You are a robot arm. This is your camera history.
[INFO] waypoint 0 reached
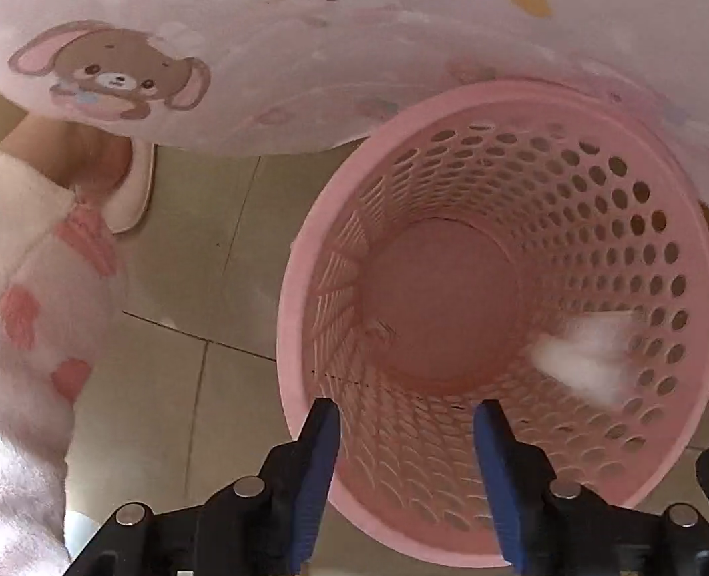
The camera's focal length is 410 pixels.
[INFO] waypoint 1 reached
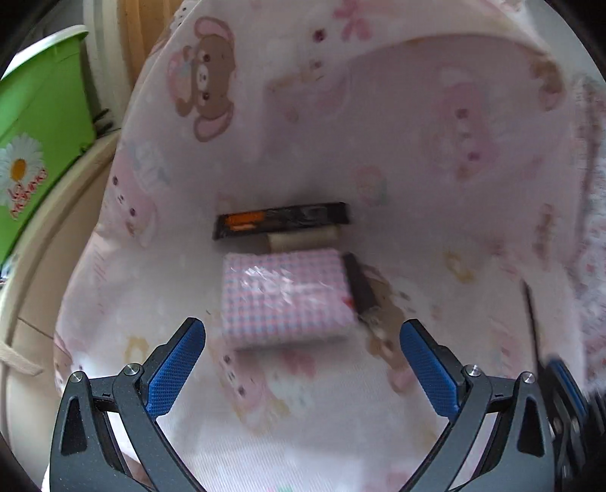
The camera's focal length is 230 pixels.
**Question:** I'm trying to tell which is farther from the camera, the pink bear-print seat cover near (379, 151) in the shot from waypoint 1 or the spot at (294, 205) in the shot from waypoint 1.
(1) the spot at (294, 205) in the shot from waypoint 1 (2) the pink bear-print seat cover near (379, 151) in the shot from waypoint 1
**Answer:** (1) the spot at (294, 205) in the shot from waypoint 1

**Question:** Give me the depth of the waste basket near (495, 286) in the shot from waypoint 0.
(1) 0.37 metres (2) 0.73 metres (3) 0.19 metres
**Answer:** (1) 0.37 metres

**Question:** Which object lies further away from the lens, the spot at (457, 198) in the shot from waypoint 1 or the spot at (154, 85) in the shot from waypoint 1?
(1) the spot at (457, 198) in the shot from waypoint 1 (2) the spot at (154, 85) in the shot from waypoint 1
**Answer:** (1) the spot at (457, 198) in the shot from waypoint 1

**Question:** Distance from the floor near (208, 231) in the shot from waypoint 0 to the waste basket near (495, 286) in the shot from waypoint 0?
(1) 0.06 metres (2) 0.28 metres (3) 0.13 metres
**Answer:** (2) 0.28 metres

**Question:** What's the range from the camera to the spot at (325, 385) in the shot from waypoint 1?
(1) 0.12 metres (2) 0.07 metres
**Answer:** (1) 0.12 metres

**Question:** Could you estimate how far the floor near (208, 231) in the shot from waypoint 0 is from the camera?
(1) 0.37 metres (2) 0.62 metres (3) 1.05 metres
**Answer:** (1) 0.37 metres

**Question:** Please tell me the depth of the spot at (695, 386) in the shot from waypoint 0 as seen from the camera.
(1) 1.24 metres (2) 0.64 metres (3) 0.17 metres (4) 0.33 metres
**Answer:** (3) 0.17 metres

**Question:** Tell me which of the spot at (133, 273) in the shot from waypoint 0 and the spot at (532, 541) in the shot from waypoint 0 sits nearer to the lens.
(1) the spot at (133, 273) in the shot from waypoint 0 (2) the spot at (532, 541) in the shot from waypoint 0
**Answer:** (2) the spot at (532, 541) in the shot from waypoint 0

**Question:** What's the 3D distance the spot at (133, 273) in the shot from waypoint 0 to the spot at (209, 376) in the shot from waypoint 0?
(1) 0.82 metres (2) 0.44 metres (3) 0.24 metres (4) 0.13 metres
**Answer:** (4) 0.13 metres

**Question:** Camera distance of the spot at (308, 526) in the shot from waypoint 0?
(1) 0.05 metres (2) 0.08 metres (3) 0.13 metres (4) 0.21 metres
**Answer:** (2) 0.08 metres

